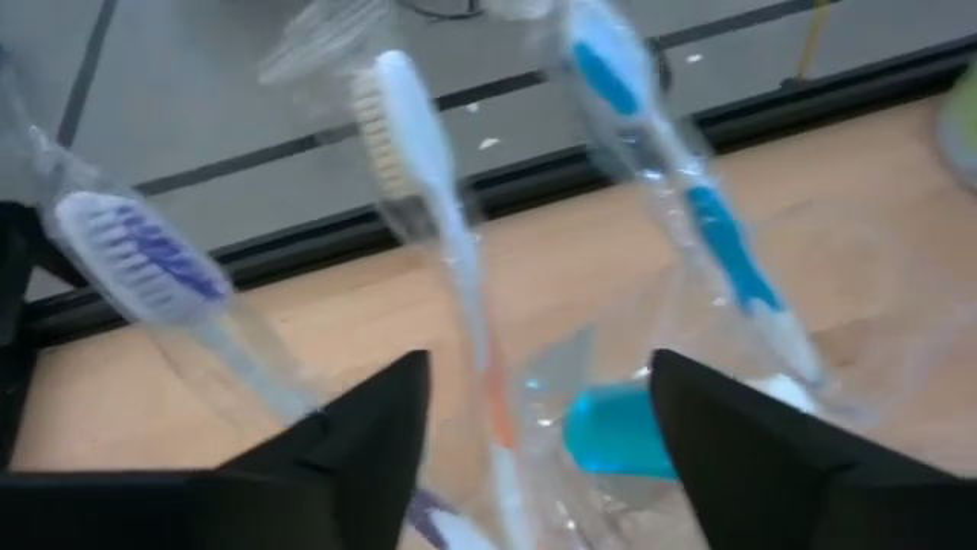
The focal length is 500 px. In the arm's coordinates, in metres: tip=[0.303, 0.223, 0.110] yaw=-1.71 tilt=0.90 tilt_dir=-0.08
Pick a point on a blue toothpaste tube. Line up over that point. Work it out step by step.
Blue toothpaste tube: pixel (619, 428)
Spot straight below the gripper: (537, 470)
Gap right in the image ≈ 0.028 m
Gap up in the image ≈ 0.005 m
Image right, in the arm's axes = (cos(yaw), sin(yaw)) = (cos(-1.71), sin(-1.71)) = (-0.139, -0.990)
Image up, in the arm's axes = (-sin(yaw), cos(yaw)) = (0.990, -0.139)
Move = gap right × image right + gap up × image up = 0.028 × (-0.139, -0.990) + 0.005 × (0.990, -0.139) = (0.001, -0.028) m
New position = tip + move = (0.303, 0.223) + (0.001, -0.028) = (0.304, 0.195) m
Length of the move = √(0.001² + (-0.028)²) = 0.028 m
Lined up before the move (within 0.02 m)? 0.028 ≥ 0.02, so no
